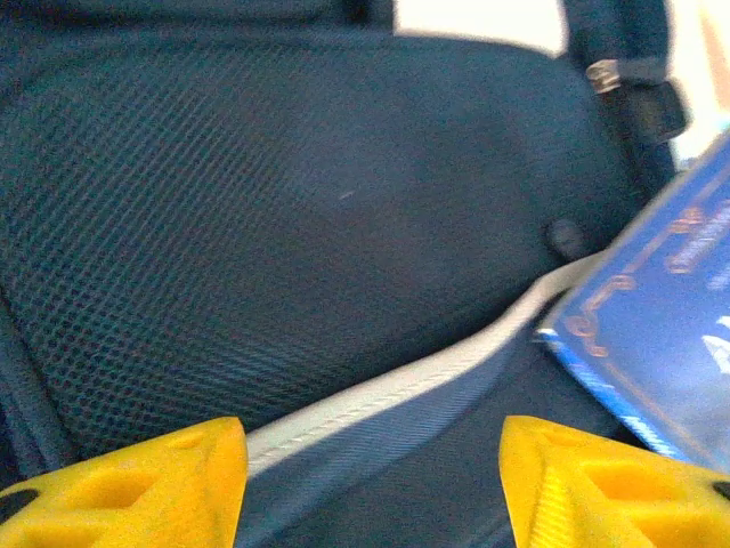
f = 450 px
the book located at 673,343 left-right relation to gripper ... right
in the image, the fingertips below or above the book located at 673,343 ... below
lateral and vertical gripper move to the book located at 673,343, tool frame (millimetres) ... right by 113, down by 23
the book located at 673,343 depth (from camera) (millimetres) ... 165
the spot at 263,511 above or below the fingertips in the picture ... below
